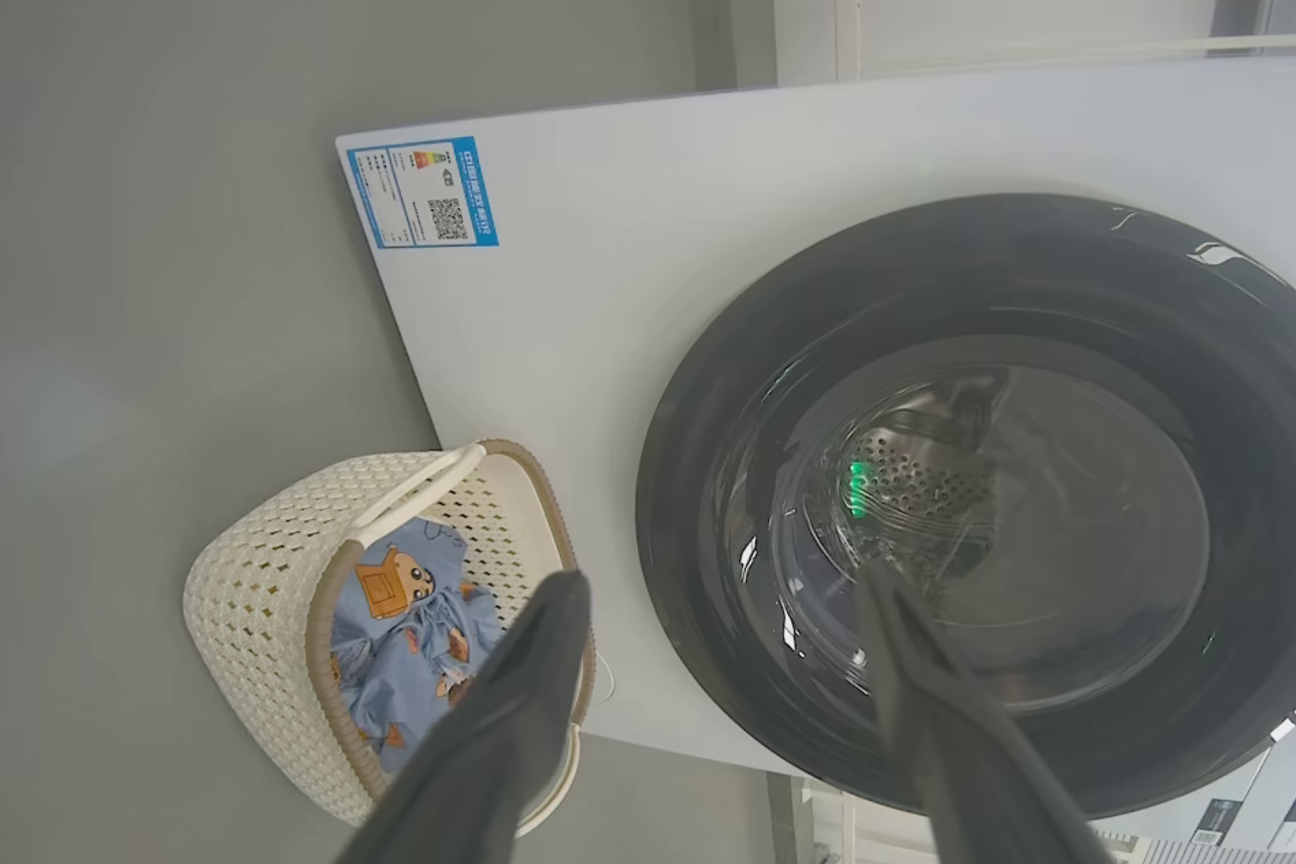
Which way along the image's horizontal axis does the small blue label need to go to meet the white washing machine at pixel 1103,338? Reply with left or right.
right
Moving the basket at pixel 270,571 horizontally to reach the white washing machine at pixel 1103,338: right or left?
right
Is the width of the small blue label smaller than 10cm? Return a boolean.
true
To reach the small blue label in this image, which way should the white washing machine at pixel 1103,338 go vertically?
up
